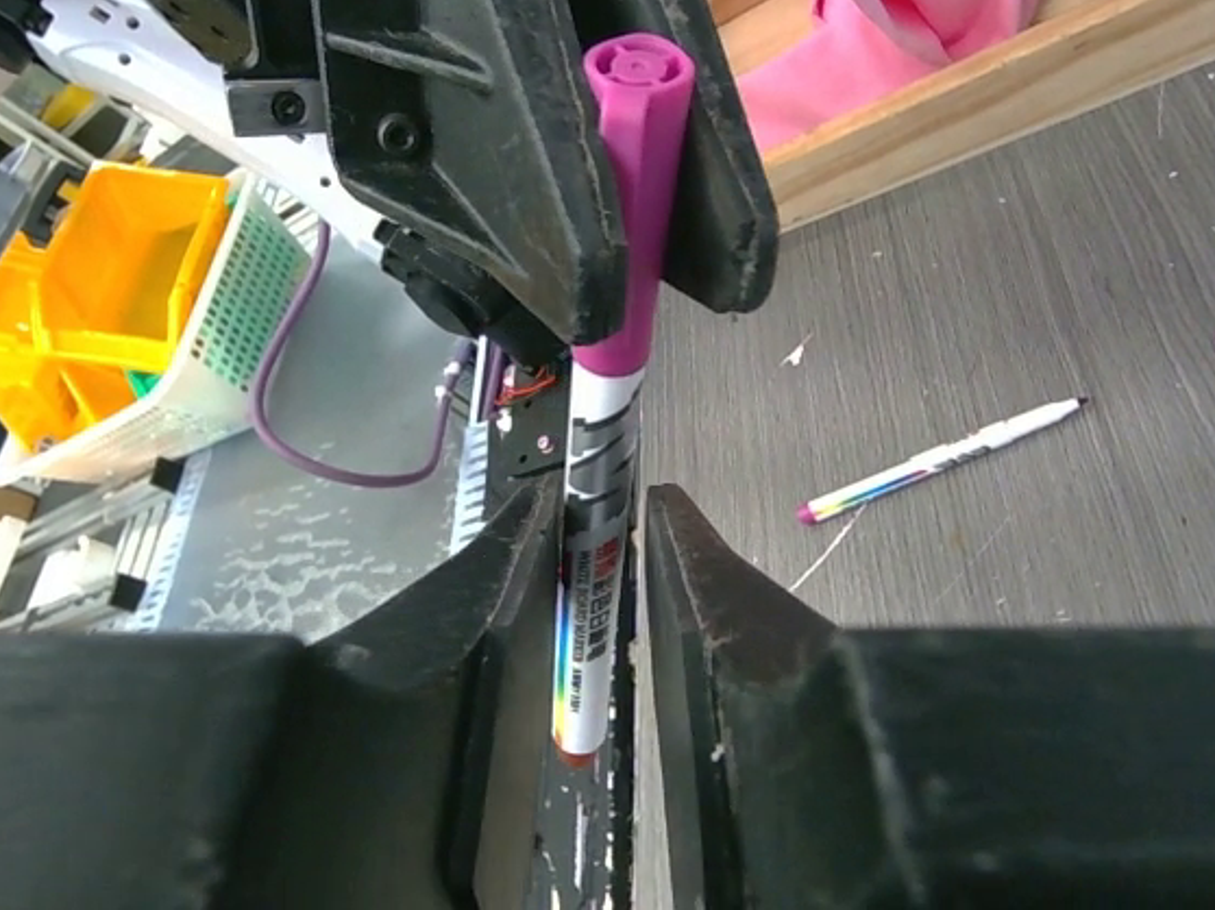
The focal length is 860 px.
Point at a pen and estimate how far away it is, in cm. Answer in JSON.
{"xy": [1004, 432], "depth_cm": 36.4}
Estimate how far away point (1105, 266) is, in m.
0.379
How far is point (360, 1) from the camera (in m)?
0.134
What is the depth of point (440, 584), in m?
0.095
